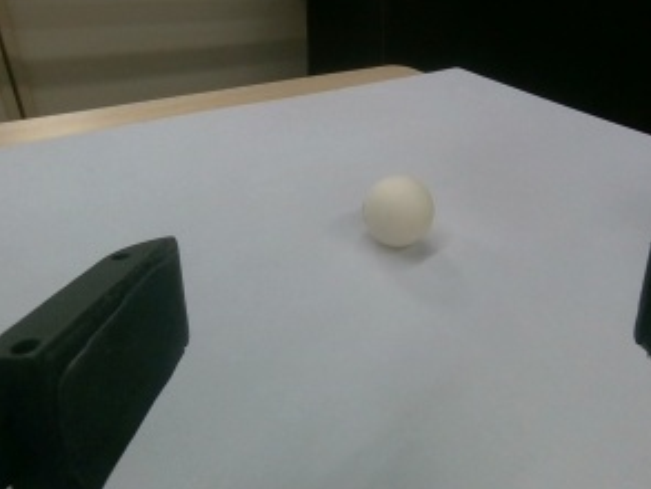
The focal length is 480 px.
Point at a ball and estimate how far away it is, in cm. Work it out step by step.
Position in the image: (398, 212)
Opposite edges: (398, 174), (398, 247)
Apparent span = 247 - 174 = 73 px
Actual span ≈ 4.0 cm
Distance = focal length * actual span / apparent span = 480 * 4.0 / 73 = 26.3 cm
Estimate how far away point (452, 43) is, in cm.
113.2
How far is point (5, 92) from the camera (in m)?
1.294
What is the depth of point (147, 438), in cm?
16.7
